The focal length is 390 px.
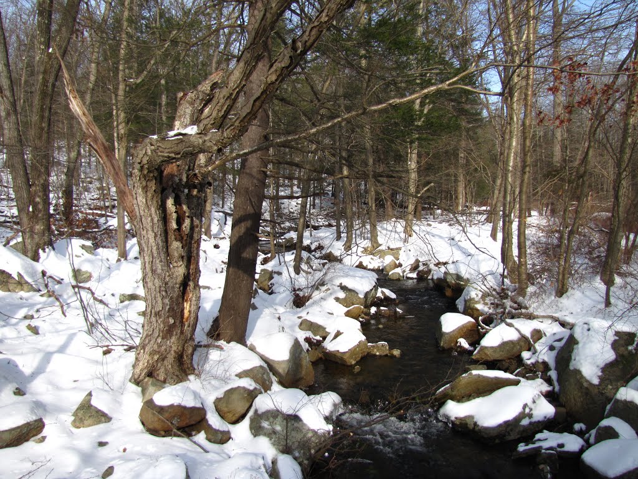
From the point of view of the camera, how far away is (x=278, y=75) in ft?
10.7

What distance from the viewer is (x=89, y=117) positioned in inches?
149

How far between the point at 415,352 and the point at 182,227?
6.14 metres

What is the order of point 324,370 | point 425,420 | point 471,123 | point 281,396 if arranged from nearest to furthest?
point 281,396, point 425,420, point 324,370, point 471,123

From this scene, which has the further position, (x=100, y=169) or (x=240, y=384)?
(x=100, y=169)

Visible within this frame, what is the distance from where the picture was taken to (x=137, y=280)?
317 inches

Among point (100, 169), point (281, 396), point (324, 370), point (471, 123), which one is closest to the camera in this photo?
point (281, 396)

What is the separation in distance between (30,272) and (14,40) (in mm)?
21137

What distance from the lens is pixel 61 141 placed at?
58.4 feet

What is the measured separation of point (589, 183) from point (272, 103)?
404 inches

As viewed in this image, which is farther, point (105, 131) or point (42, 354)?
point (105, 131)

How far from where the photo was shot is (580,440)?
5.24 meters

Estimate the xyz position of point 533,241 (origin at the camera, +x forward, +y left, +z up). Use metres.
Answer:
(12.46, -6.93, -0.07)

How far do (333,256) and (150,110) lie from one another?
8826mm

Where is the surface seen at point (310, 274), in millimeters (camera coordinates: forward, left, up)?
(11914, 260, -1087)

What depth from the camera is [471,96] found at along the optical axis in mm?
9391

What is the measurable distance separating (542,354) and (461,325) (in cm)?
174

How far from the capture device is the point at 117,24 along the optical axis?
26.3 feet

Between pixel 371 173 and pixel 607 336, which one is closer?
pixel 371 173

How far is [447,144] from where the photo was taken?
12758 mm

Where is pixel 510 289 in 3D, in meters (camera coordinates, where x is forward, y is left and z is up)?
(10.45, -5.19, -1.36)

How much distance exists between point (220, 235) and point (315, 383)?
13.9m

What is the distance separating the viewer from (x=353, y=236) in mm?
17250
